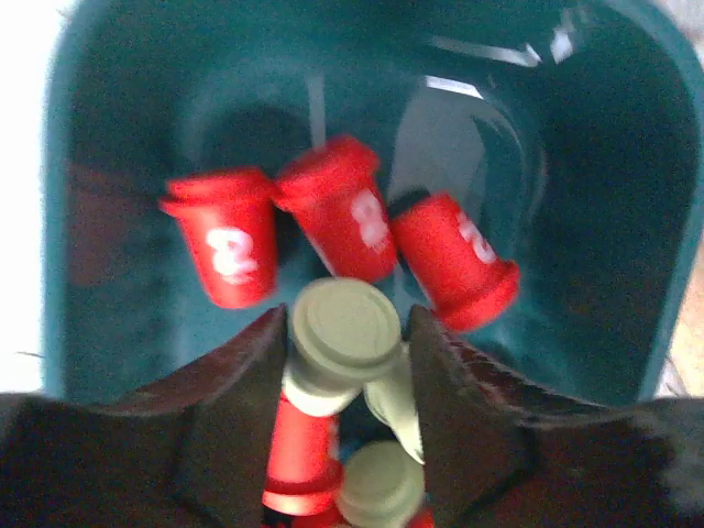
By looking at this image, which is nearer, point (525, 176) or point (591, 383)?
point (591, 383)

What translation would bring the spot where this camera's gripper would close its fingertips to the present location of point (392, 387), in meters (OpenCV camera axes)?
(0.019, 0.024, 0.002)

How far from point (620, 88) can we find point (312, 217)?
97 mm

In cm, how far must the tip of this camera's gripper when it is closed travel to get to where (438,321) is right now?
3.8

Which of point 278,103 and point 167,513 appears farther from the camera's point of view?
point 278,103

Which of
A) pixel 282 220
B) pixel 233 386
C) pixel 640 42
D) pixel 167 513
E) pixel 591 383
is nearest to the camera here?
pixel 167 513

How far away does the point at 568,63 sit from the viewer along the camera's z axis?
4.96 inches

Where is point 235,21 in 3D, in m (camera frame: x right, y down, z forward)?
(-0.036, -0.075, 0.130)

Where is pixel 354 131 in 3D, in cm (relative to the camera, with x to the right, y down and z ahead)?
(0.0, -5.0, 16.0)

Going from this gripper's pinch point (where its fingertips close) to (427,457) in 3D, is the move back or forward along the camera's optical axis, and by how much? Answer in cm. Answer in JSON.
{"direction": "back", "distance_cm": 4.1}

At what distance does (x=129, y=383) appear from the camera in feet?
0.48

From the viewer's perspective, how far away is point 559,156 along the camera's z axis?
0.516 feet

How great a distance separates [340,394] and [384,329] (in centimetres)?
2.4

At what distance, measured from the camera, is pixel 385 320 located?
5.17 inches

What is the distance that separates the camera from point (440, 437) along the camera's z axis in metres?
0.09

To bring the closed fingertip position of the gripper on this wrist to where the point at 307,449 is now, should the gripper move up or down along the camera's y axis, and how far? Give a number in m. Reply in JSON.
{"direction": "down", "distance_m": 0.046}

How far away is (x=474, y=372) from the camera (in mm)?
88

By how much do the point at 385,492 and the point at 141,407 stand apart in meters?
0.12

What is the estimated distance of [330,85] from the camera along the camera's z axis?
0.15 meters

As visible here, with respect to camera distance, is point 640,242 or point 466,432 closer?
point 466,432

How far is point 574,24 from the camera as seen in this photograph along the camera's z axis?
0.11 meters

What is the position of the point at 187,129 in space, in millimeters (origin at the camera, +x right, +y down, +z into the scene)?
(-58, -48, 149)

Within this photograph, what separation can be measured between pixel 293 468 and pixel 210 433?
9.7cm

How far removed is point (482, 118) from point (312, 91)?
0.208ft

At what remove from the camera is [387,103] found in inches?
6.21

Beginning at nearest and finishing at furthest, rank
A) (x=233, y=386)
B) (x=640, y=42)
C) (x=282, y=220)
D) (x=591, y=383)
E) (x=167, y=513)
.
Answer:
1. (x=167, y=513)
2. (x=233, y=386)
3. (x=640, y=42)
4. (x=591, y=383)
5. (x=282, y=220)

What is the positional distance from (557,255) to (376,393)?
8.4 cm
